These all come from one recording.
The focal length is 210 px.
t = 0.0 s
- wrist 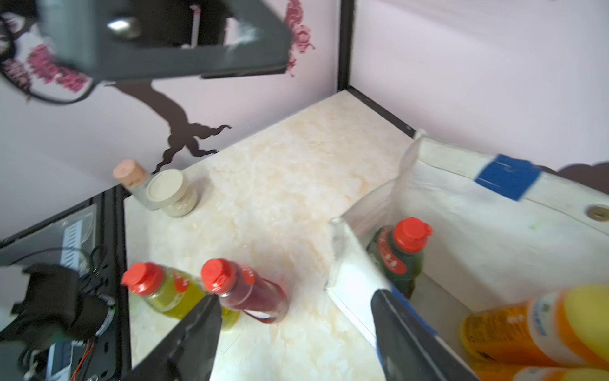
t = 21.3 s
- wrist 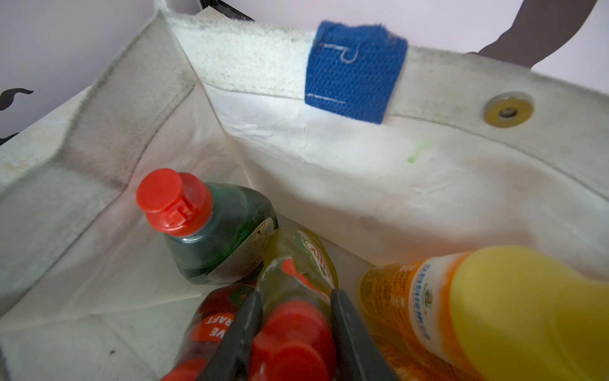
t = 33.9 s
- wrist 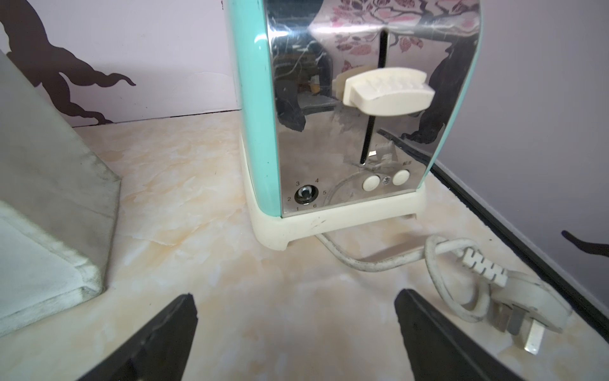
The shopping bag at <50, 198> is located 21 centimetres from the end effector's fingertips.
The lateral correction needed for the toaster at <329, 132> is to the right.
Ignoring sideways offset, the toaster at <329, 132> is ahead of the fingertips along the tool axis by 9 centimetres.
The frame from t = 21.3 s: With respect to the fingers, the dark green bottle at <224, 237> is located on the left.
